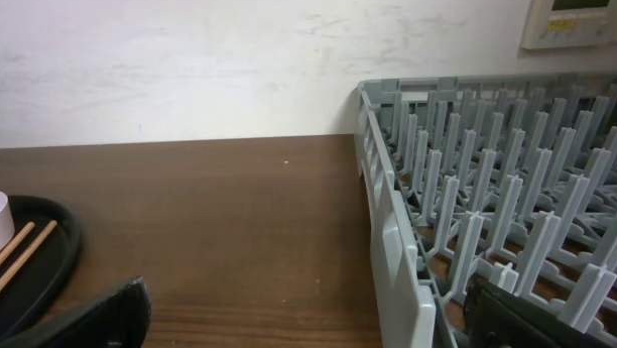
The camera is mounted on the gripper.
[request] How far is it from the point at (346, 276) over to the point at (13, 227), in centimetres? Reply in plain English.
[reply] A string stretched from the point at (346, 276) to the point at (13, 227) would measure 39.0 centimetres.
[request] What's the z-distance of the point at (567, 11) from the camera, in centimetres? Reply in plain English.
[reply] The point at (567, 11) has a depth from the camera of 50.2 centimetres.
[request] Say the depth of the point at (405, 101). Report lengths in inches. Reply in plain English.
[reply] The point at (405, 101) has a depth from the camera of 21.3 inches.
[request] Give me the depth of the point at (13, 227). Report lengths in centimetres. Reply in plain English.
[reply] The point at (13, 227) appears at a camera distance of 37.6 centimetres.
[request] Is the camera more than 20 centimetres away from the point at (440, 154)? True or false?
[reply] true
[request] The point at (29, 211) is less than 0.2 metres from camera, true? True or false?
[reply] false
